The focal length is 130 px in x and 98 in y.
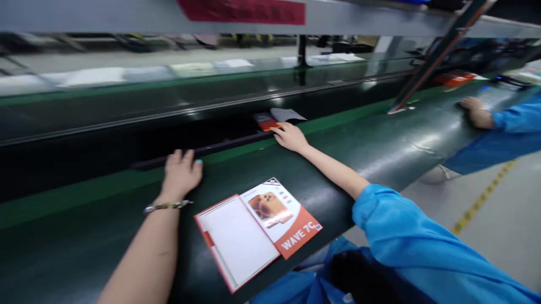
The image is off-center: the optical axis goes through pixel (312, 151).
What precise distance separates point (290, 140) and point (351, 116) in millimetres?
357

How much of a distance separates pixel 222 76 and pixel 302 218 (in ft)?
4.237

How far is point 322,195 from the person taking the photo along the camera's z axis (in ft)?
1.167

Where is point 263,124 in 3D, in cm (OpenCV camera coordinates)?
(-19.6, -14.2, 53.0)

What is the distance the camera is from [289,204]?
0.957 ft

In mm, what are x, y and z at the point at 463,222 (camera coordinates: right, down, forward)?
(1151, 720, 1001)

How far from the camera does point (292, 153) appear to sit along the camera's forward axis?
441 mm

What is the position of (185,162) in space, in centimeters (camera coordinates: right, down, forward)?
(-35.8, 4.1, 37.0)

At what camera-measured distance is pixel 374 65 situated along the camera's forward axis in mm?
3925

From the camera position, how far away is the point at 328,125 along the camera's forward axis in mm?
562

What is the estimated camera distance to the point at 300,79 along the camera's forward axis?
1.124 meters

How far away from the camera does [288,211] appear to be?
28.1cm

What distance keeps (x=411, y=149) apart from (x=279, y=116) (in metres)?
0.558

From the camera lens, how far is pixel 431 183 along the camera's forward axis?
4.282 feet

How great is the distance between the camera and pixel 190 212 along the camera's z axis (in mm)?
327

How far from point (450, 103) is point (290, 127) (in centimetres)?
104.6

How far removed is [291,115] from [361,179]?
1.447ft
